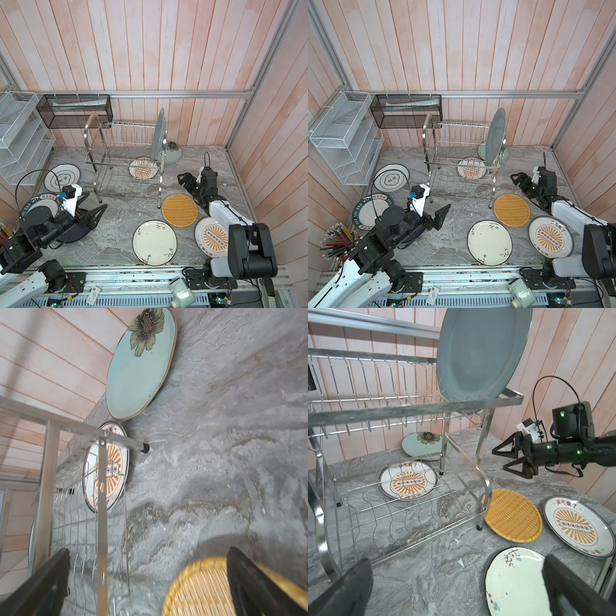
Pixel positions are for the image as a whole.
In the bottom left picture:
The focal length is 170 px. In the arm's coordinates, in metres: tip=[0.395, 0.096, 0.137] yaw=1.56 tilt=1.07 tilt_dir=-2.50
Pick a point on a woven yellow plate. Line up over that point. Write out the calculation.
Woven yellow plate: at (201, 590)
Going straight down, the gripper lands at: (145, 557)
Error right in the picture ≈ -0.033 m (measured parallel to the ground, though from here the point appears right of the landing spot)
Error up in the picture ≈ -0.046 m
Picture right, in the arm's axes = (cos(yaw), sin(yaw)) = (cos(1.56), sin(1.56)) = (0.011, 1.000)
Picture up, in the arm's axes = (-sin(yaw), cos(yaw)) = (-1.000, 0.011)
Move = error right * picture right + error up * picture up = -0.033 * (0.011, 1.000) + (-0.046) * (-1.000, 0.011) = (0.046, -0.034) m
Goal = tip + move = (0.395, 0.096) + (0.046, -0.034) = (0.441, 0.062) m
Length of the move = sqrt(0.046^2 + (-0.034)^2) = 0.057 m
Lined up before moving (within 0.02 m)? 0.057 >= 0.02, so no
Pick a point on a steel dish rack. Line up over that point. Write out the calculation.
Steel dish rack: at (46, 467)
Going straight down, the gripper lands at: (145, 557)
Error right in the picture ≈ -0.117 m
Error up in the picture ≈ 0.064 m
Picture right, in the arm's axes = (cos(yaw), sin(yaw)) = (cos(1.56), sin(1.56)) = (0.011, 1.000)
Picture up, in the arm's axes = (-sin(yaw), cos(yaw)) = (-1.000, 0.011)
Move = error right * picture right + error up * picture up = -0.117 * (0.011, 1.000) + 0.064 * (-1.000, 0.011) = (-0.065, -0.116) m
Goal = tip + move = (0.395, 0.096) + (-0.065, -0.116) = (0.330, -0.020) m
Length of the move = sqrt((-0.065)^2 + (-0.116)^2) = 0.133 m
Lined up before moving (within 0.02 m)? 0.133 >= 0.02, so no
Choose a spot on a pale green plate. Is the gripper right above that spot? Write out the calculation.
Pale green plate: at (137, 369)
Going straight down, the gripper lands at: (145, 557)
Error right in the picture ≈ -0.143 m
Error up in the picture ≈ 0.285 m
Picture right, in the arm's axes = (cos(yaw), sin(yaw)) = (cos(1.56), sin(1.56)) = (0.011, 1.000)
Picture up, in the arm's axes = (-sin(yaw), cos(yaw)) = (-1.000, 0.011)
Move = error right * picture right + error up * picture up = -0.143 * (0.011, 1.000) + 0.285 * (-1.000, 0.011) = (-0.287, -0.140) m
Goal = tip + move = (0.395, 0.096) + (-0.287, -0.140) = (0.108, -0.044) m
Length of the move = sqrt((-0.287)^2 + (-0.140)^2) = 0.319 m
Lined up (within 0.02 m)? 0.319 >= 0.02, so no
